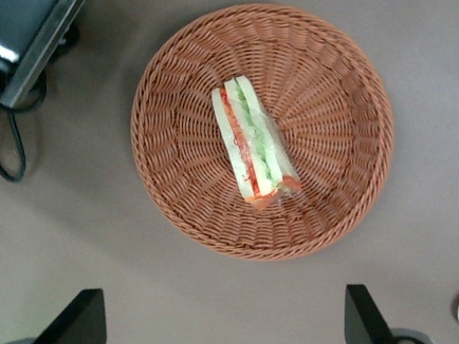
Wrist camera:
Gust hitting the basket weave on its outward-facing side: would it move left or right in the photo?
Left
Moving the basket weave which way, right or left, would make it less off-centre in the picture?
Left
A horizontal line sweeps down the photo from the top edge. Which of the basket weave or the sandwich does it touch first?
The basket weave
